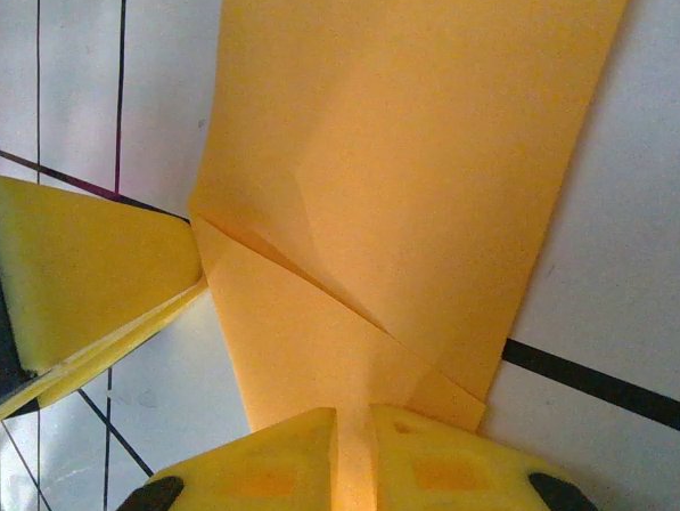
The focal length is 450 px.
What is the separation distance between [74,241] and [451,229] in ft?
0.226

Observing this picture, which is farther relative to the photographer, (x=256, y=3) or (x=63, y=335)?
(x=256, y=3)

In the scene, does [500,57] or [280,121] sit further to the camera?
[280,121]

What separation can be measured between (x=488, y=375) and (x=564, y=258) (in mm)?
24

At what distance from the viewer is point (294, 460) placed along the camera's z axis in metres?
0.069

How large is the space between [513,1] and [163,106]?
0.115 m

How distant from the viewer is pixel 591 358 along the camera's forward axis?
2.64 inches

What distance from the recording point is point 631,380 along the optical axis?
0.064 metres

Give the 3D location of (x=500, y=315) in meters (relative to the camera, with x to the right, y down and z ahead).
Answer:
(0.027, 0.010, 0.076)

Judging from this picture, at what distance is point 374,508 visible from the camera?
0.095 m

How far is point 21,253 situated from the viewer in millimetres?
75

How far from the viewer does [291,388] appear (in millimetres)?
112

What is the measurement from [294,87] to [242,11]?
3.0 cm

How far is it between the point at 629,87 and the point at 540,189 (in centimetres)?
1.8

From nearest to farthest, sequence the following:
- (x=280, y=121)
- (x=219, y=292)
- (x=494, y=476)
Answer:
1. (x=494, y=476)
2. (x=280, y=121)
3. (x=219, y=292)

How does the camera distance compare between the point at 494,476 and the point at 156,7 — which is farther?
the point at 156,7

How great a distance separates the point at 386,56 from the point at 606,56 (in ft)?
0.129

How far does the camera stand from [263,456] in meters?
0.070

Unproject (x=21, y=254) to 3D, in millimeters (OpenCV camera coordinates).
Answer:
(-53, 0, 75)

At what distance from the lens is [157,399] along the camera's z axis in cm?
16.4

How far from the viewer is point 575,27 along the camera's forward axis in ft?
0.217

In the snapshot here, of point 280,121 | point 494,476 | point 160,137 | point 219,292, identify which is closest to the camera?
point 494,476

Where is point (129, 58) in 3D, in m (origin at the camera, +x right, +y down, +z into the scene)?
(-0.076, -0.071, 0.162)
